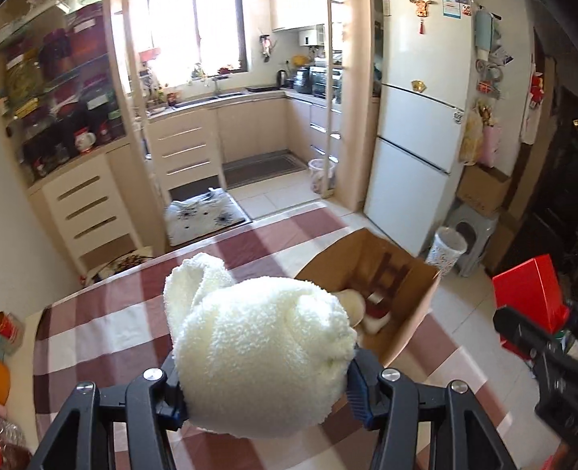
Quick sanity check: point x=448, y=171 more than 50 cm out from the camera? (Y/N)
Y

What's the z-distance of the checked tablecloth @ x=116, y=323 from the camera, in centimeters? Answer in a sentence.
Relative to the camera, the checked tablecloth @ x=116, y=323 sits at a depth of 41.5 cm.

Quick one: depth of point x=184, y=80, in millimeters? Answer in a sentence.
Seen from the camera, point x=184, y=80 lies at a depth of 2263 mm.

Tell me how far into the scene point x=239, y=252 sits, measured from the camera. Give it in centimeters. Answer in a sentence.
Point x=239, y=252 has a depth from the camera of 58.3 cm.

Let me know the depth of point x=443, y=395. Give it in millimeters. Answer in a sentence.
The distance between the lens and point x=443, y=395 is 60 mm.

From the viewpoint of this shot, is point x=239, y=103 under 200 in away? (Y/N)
Y

